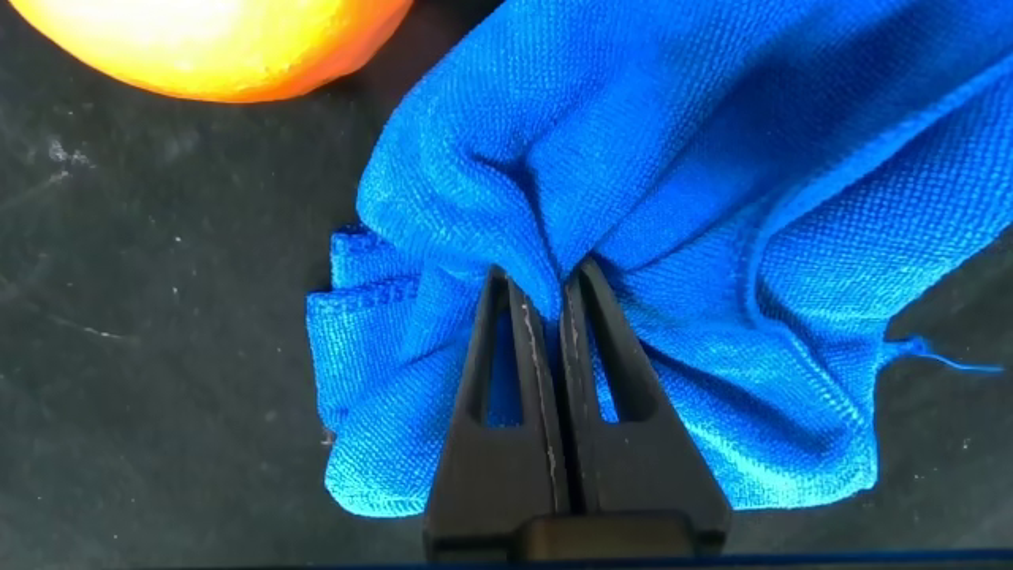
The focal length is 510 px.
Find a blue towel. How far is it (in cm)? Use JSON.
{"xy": [751, 148], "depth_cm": 9.9}
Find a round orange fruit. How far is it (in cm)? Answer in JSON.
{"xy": [209, 49], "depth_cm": 7.0}
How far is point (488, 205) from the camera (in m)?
0.096
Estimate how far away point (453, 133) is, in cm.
9.3
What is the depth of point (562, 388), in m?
0.086
